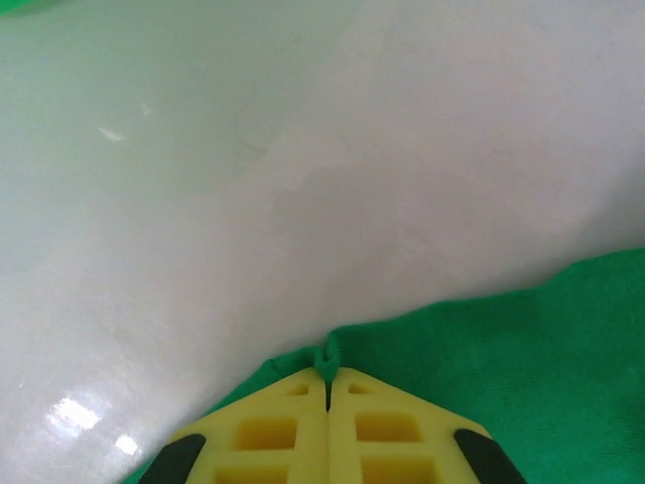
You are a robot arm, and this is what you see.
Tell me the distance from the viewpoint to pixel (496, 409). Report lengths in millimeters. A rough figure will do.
93 mm
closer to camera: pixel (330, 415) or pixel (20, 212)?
pixel (330, 415)
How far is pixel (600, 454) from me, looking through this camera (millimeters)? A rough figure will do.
94 mm
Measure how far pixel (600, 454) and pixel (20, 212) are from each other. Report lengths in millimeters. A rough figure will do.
151 mm
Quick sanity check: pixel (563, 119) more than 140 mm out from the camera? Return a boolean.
false
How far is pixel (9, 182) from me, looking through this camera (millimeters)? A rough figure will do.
93 mm
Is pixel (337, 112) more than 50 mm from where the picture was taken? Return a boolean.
true
